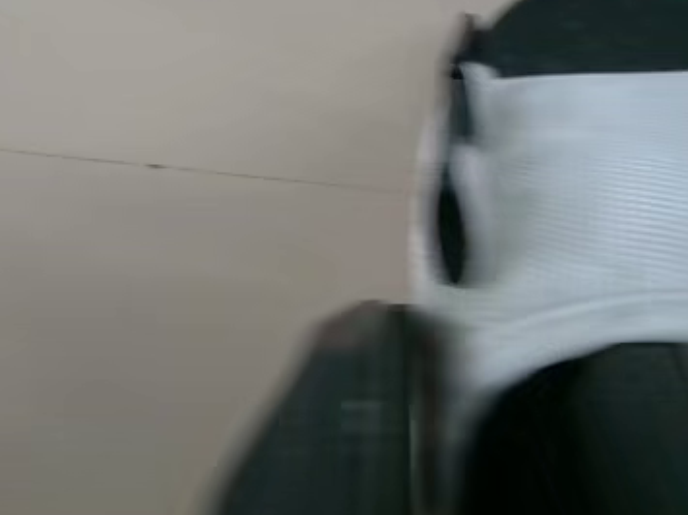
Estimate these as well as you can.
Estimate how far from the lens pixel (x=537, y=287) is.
About 80mm
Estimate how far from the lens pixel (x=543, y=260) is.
About 85mm
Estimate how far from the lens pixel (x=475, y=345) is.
About 77mm
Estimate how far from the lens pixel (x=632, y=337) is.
About 70mm
